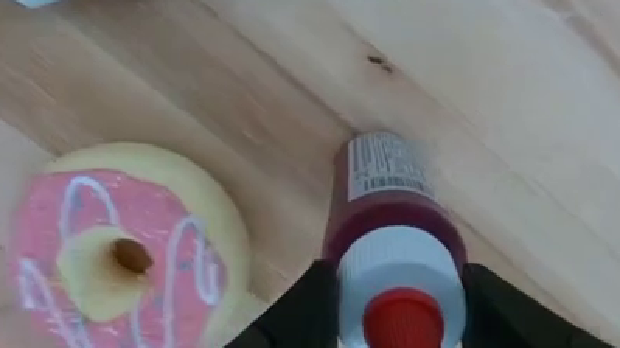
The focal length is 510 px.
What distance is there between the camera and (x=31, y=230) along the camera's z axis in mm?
171

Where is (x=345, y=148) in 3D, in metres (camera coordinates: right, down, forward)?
(0.013, -0.009, 0.181)

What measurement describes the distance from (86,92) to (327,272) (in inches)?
5.10

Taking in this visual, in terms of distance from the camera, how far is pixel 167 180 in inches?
6.59

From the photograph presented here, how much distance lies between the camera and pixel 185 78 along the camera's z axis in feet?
0.604

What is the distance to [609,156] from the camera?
0.614ft

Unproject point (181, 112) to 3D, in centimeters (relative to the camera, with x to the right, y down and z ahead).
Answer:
(-4.6, -2.2, 18.8)

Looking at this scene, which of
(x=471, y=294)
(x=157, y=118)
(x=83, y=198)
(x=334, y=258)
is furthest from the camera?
(x=157, y=118)

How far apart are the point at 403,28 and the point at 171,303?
0.125 meters

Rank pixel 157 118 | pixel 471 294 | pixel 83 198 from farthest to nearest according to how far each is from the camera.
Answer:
pixel 157 118 → pixel 83 198 → pixel 471 294

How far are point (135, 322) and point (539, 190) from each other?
159 millimetres

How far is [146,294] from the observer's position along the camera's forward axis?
18.0cm

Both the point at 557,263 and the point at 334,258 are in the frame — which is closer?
the point at 334,258

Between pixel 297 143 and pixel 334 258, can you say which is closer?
pixel 334 258

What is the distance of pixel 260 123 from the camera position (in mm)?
188

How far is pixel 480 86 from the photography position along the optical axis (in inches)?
7.14

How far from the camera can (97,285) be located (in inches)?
7.08

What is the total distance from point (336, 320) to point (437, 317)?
0.019 m

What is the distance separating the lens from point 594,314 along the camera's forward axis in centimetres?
20.8

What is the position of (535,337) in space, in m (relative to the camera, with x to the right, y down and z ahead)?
(0.032, 0.023, 0.068)

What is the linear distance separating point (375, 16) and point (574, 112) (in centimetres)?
8.3

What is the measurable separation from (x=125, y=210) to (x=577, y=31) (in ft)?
0.549

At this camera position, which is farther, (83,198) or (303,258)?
(303,258)
